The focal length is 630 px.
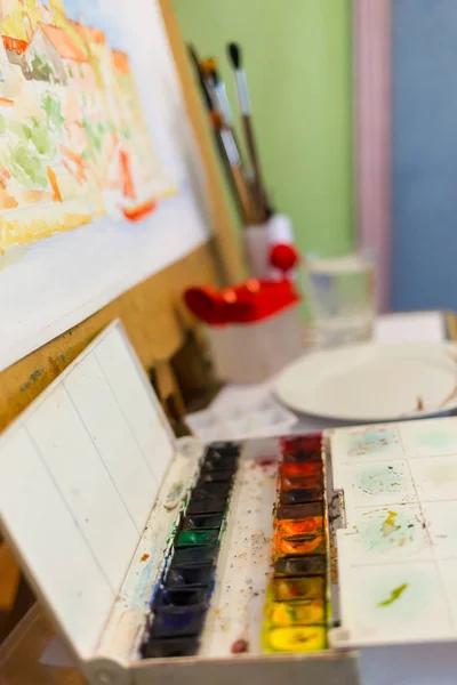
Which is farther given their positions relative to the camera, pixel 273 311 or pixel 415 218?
pixel 415 218

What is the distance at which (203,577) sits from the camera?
1.36ft

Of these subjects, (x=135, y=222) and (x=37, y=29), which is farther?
(x=135, y=222)

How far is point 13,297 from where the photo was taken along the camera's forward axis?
0.47 metres

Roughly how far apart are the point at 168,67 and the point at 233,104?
25cm

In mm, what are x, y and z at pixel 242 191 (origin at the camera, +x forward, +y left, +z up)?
(910, -21, 220)

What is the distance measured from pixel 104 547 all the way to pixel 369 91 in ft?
3.08

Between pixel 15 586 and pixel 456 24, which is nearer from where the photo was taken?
pixel 15 586

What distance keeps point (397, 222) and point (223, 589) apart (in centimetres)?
93

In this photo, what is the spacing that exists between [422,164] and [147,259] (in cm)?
65

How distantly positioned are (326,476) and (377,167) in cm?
79

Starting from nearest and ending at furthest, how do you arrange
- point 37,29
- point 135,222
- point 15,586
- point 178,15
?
point 15,586
point 37,29
point 135,222
point 178,15

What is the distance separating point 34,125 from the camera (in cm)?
52

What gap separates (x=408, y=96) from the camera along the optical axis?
1.09 meters

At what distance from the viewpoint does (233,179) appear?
0.89 m

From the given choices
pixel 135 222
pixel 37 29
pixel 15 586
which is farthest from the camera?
pixel 135 222

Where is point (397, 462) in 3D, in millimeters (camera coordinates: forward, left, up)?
(480, -129, -92)

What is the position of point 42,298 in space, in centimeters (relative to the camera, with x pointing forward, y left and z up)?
(50, 15, 4)

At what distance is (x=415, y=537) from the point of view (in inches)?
15.7

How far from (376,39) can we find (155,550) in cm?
94

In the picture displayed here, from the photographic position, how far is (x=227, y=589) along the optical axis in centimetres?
40

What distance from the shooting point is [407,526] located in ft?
1.34

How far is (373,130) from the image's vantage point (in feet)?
3.65
